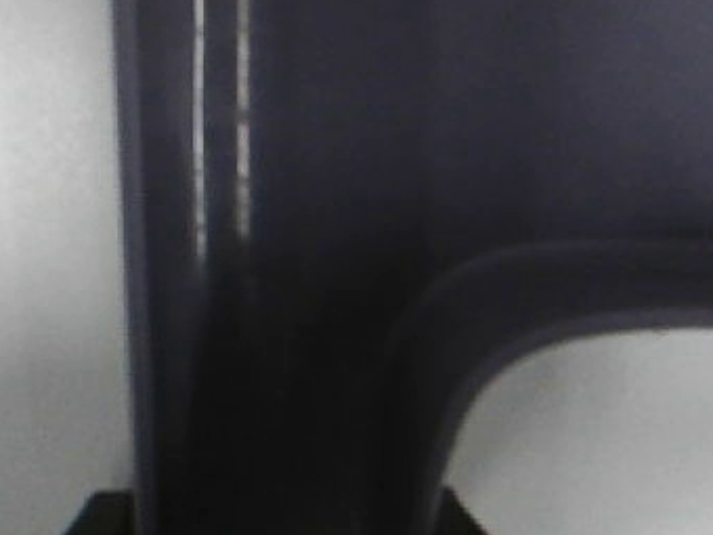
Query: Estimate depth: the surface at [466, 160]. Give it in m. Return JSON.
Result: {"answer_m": 0.119}
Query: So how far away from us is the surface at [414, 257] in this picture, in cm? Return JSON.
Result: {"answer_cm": 12.2}
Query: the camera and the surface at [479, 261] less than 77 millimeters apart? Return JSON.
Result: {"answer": false}
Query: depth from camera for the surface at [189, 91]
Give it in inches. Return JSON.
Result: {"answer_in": 4.5}
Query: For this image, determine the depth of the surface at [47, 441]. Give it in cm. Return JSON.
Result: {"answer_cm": 12.9}
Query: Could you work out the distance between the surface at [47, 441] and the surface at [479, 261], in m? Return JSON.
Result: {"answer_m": 0.059}
